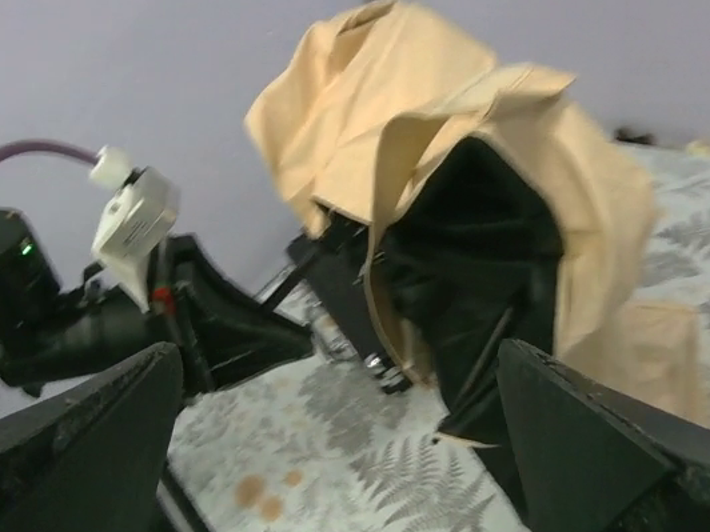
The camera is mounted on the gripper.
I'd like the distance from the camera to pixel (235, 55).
The camera is 32.7 inches from pixel (235, 55).
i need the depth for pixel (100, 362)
Somewhere near 14.3 inches.
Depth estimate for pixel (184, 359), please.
About 14.6 inches from the camera.
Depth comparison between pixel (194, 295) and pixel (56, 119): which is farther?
It's pixel (56, 119).
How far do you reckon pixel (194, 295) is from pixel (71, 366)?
3.7 inches or so.
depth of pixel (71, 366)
About 14.2 inches from the camera.
